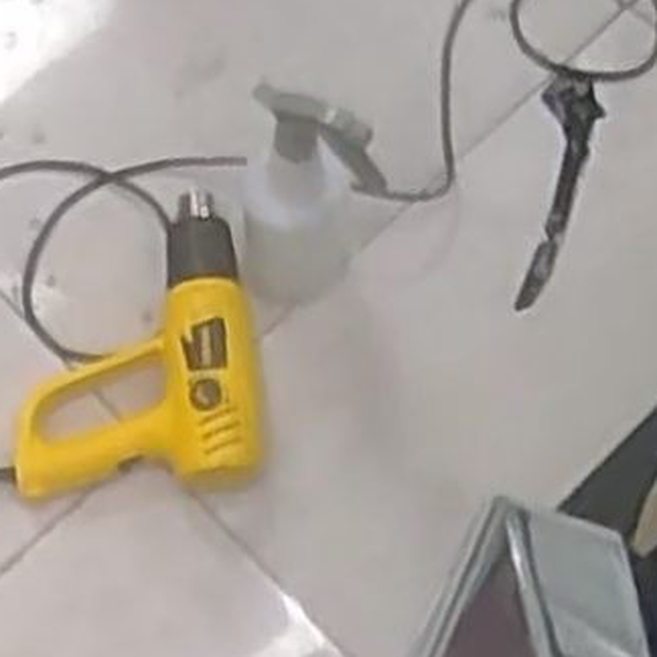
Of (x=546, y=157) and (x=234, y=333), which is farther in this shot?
(x=546, y=157)

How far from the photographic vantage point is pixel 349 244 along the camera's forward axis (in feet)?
4.57

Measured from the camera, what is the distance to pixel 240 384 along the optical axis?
1.29 metres

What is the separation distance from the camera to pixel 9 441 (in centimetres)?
133.3

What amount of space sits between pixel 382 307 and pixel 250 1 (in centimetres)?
32.7

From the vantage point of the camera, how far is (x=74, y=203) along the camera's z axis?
4.605 ft

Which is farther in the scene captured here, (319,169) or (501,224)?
(501,224)

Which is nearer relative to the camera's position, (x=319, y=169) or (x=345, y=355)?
(x=319, y=169)

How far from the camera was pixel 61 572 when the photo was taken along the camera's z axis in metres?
1.28

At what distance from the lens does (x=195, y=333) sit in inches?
50.72

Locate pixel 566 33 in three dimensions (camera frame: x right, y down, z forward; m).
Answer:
(0.215, -0.268, 1.460)

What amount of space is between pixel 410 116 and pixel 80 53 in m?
0.32

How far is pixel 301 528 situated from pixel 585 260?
0.34 meters

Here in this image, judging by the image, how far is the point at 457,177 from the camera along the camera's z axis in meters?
1.41

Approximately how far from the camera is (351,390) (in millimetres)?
1380

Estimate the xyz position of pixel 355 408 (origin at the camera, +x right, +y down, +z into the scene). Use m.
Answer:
(0.023, 0.069, 1.385)

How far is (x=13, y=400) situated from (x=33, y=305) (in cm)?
9.0

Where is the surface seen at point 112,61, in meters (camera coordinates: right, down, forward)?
(-0.201, -0.249, 1.473)

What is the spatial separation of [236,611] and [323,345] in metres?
0.24

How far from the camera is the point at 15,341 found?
136.1 centimetres

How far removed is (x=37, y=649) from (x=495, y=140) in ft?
1.94
